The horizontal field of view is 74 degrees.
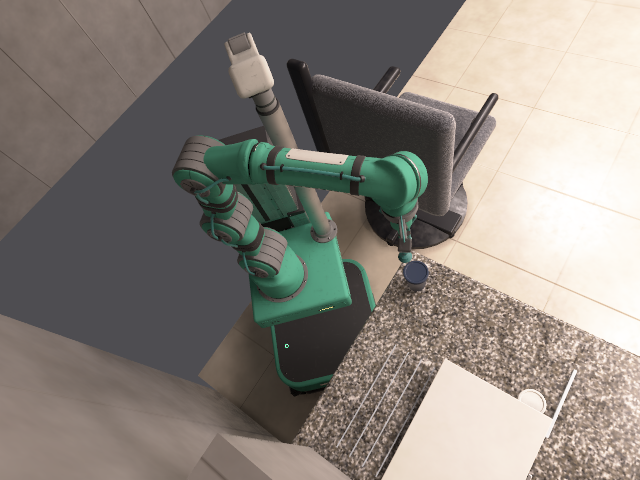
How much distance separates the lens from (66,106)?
3.00m

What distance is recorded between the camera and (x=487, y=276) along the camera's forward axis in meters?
2.10

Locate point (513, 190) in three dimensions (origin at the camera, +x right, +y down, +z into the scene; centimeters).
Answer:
(104.7, -26.8, 228.6)

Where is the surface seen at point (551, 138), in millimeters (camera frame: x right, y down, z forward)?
(1305, -572, 2381)

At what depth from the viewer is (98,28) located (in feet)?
9.70

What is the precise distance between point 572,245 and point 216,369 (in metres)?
1.90

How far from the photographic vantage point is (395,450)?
1.04 m

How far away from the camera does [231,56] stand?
76.3cm

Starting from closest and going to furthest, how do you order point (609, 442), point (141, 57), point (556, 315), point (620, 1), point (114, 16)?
point (609, 442)
point (556, 315)
point (620, 1)
point (114, 16)
point (141, 57)

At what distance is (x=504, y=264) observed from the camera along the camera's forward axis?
211.0 centimetres

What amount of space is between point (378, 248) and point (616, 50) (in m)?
1.92

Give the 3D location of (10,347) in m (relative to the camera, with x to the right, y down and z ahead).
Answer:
(-0.662, 0.230, 0.904)

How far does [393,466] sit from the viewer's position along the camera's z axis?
1.00 meters

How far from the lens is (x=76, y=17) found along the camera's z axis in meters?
2.81

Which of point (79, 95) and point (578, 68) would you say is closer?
point (578, 68)

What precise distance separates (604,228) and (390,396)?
1.63 metres

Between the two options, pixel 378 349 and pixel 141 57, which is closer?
pixel 378 349

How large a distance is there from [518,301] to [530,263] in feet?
3.51

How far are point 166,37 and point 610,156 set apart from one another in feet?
10.62

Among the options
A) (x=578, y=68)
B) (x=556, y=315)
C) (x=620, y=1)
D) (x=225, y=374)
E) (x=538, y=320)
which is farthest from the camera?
(x=620, y=1)

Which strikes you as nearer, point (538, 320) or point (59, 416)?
point (59, 416)

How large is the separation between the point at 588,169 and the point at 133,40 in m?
3.20

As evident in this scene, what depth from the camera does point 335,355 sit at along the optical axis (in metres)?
1.83
